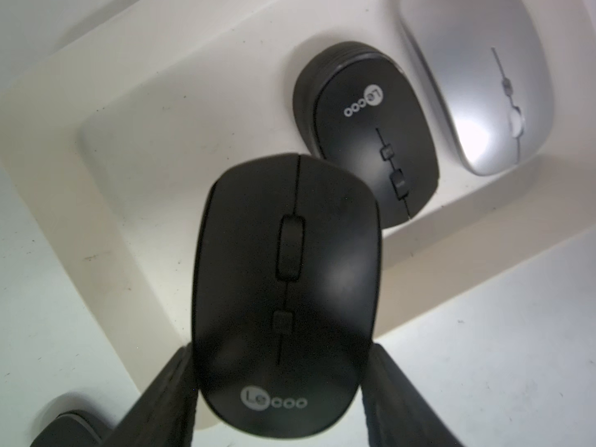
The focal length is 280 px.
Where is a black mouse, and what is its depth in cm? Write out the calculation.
Pixel: (289, 242)
Endpoints: (193, 286), (376, 305)
Size in the image = sqrt((376 - 193)^2 + (305 - 286)^2) = 184 px
Actual size ≈ 5.8 cm
Distance = focal length * actual size / size in the image = 280 * 5.8 / 184 = 8.8 cm
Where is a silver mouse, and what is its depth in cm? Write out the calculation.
Pixel: (465, 17)
Endpoints: (431, 82), (538, 38)
Size in the image = sqrt((538 - 431)^2 + (82 - 38)^2) = 116 px
Actual size ≈ 6.4 cm
Distance = focal length * actual size / size in the image = 280 * 6.4 / 116 = 15.4 cm
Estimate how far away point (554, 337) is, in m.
0.18
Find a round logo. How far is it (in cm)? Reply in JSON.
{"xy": [256, 400], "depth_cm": 8.7}
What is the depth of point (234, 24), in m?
0.16
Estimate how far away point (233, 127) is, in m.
0.17
